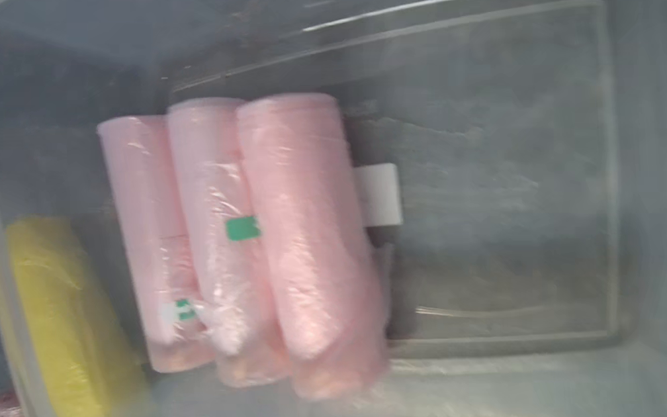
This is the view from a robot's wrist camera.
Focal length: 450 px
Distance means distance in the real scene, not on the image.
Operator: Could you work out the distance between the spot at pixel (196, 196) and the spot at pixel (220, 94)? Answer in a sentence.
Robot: A string stretched from the spot at pixel (196, 196) to the spot at pixel (220, 94) would measure 7.2 cm.
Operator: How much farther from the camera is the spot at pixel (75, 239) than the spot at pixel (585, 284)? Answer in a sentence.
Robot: The range offset of the spot at pixel (75, 239) beyond the spot at pixel (585, 284) is 13.5 cm.
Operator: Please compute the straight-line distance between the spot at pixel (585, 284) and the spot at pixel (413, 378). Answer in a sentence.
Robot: The 3D distance between the spot at pixel (585, 284) and the spot at pixel (413, 378) comes to 10.7 cm.
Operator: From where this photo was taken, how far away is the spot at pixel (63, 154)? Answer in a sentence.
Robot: Seen from the camera, the spot at pixel (63, 154) lies at a depth of 35.2 cm.
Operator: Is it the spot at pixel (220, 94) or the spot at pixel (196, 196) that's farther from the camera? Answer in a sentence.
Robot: Of the pair the spot at pixel (220, 94) and the spot at pixel (196, 196), the one farther out is the spot at pixel (220, 94).
